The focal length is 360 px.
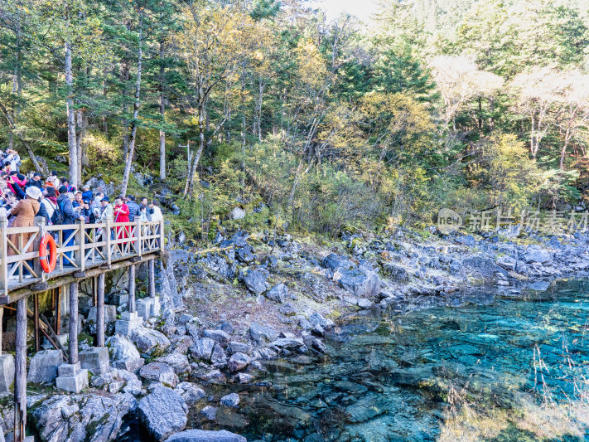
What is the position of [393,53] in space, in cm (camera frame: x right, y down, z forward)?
(921, -1564, 3393)

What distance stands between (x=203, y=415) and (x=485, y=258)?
23.9 metres

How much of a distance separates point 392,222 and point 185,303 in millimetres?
19858

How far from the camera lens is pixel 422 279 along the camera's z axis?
75.0 ft

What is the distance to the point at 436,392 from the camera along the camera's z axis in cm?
988

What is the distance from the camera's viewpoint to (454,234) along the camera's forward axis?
3234 centimetres

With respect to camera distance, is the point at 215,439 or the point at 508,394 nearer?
the point at 215,439

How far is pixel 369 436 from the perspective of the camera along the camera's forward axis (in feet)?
26.1

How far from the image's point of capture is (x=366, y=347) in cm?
1308

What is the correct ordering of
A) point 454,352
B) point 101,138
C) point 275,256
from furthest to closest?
point 101,138 > point 275,256 > point 454,352

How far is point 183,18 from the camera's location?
19.6 m

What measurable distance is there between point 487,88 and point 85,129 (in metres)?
37.1

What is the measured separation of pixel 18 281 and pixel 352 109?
84.3 ft

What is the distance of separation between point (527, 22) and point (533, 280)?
3333 centimetres

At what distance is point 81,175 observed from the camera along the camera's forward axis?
21.2 m

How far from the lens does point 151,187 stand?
22.9 meters

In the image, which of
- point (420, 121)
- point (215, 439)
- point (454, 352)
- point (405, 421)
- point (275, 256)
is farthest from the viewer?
point (420, 121)

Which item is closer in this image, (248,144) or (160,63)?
(160,63)

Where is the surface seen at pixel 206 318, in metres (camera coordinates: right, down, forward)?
(-3.34, 3.71, 13.69)

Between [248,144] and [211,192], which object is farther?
[248,144]

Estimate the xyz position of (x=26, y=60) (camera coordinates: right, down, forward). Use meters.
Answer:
(-14.31, -8.55, 19.16)

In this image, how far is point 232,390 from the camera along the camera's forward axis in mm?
9675

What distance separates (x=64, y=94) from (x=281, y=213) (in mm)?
12656
